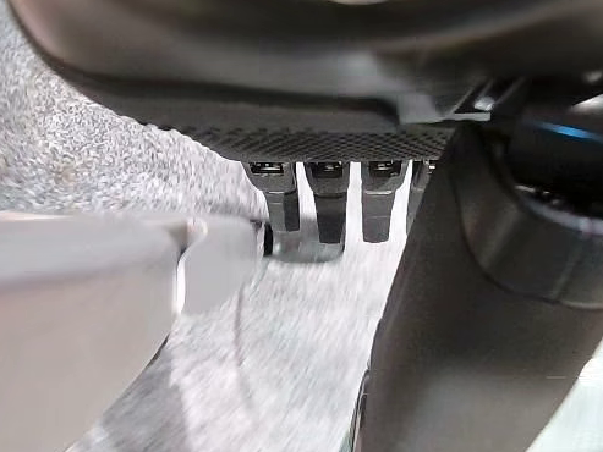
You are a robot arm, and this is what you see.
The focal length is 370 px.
Point (x=290, y=62) sits 5 cm from the camera.
The camera is separated from point (x=516, y=238) by 5 cm.
When point (x=83, y=161) and point (x=495, y=354) are compared by camera distance, the farther is point (x=83, y=161).
The camera depth at point (x=270, y=328) is 56 cm.
The actual distance between point (x=270, y=328) and point (x=219, y=23) is close to 54 cm.
The estimated depth of point (x=219, y=23) from the camera is 5 cm.
As the crow flies, point (x=346, y=375) to point (x=83, y=161) is 49 cm.
Point (x=346, y=375) is at a depth of 56 cm.
